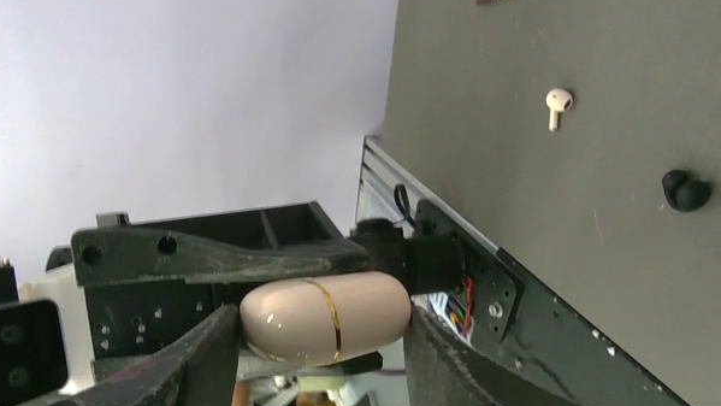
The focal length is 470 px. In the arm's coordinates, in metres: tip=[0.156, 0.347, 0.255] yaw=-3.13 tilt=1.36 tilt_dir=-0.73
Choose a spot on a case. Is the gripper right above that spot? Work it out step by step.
Case: pixel (326, 316)
Where the gripper would land: right of the picture
Error right in the picture ~ 0.022 m (as if seen from straight overhead; perspective puts the point's pixel left of the landing spot)
Error up in the picture ~ 0.006 m
Picture right, in the arm's axes = (cos(yaw), sin(yaw)) = (cos(-3.13), sin(-3.13)) = (-1.000, -0.012)
Picture up, in the arm's axes = (-sin(yaw), cos(yaw)) = (0.012, -1.000)
Move = error right * picture right + error up * picture up = 0.022 * (-1.000, -0.012) + 0.006 * (0.012, -1.000) = (-0.022, -0.006) m
Goal = tip + move = (0.156, 0.347) + (-0.022, -0.006) = (0.134, 0.341) m
Distance to move = sqrt((-0.022)**2 + (-0.006)**2) = 0.023 m
Lined up (within 0.02 m)? 0.023 >= 0.02, so no
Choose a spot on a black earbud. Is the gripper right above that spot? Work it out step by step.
Black earbud: pixel (677, 188)
Where the gripper would land: right of the picture
Error right in the picture ~ -0.065 m
Error up in the picture ~ 0.040 m
Picture right, in the arm's axes = (cos(yaw), sin(yaw)) = (cos(-3.13), sin(-3.13)) = (-1.000, -0.012)
Picture up, in the arm's axes = (-sin(yaw), cos(yaw)) = (0.012, -1.000)
Move = error right * picture right + error up * picture up = -0.065 * (-1.000, -0.012) + 0.040 * (0.012, -1.000) = (0.065, -0.039) m
Goal = tip + move = (0.156, 0.347) + (0.065, -0.039) = (0.221, 0.308) m
Distance to move = sqrt(0.065**2 + (-0.039)**2) = 0.076 m
Lined up (within 0.02 m)? 0.076 >= 0.02, so no
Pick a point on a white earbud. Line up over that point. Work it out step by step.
White earbud: pixel (559, 104)
Where the gripper would land: right of the picture
Error right in the picture ~ -0.159 m
Error up in the picture ~ 0.100 m
Picture right, in the arm's axes = (cos(yaw), sin(yaw)) = (cos(-3.13), sin(-3.13)) = (-1.000, -0.012)
Picture up, in the arm's axes = (-sin(yaw), cos(yaw)) = (0.012, -1.000)
Move = error right * picture right + error up * picture up = -0.159 * (-1.000, -0.012) + 0.100 * (0.012, -1.000) = (0.160, -0.098) m
Goal = tip + move = (0.156, 0.347) + (0.160, -0.098) = (0.316, 0.249) m
Distance to move = sqrt(0.160**2 + (-0.098)**2) = 0.188 m
Already lined up (within 0.02 m)? 0.188 >= 0.02, so no
